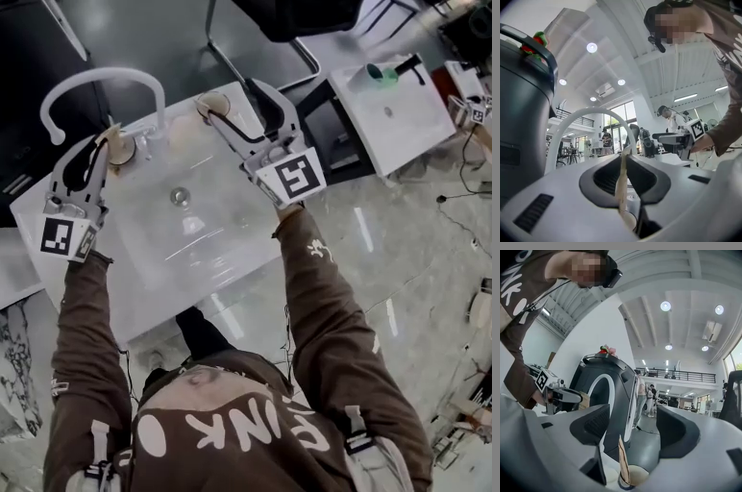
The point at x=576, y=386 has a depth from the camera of 68.2 centimeters.
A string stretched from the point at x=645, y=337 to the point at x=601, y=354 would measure 675.4 centimeters.
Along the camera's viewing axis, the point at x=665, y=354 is 653.9 centimeters out.
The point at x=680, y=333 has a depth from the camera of 403.6 centimeters.
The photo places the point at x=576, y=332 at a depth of 65.2 centimeters.
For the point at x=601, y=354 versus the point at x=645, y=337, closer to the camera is the point at x=601, y=354.
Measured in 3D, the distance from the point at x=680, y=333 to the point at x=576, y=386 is 680.6 centimeters.
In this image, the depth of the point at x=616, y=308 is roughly 105.1 centimeters.
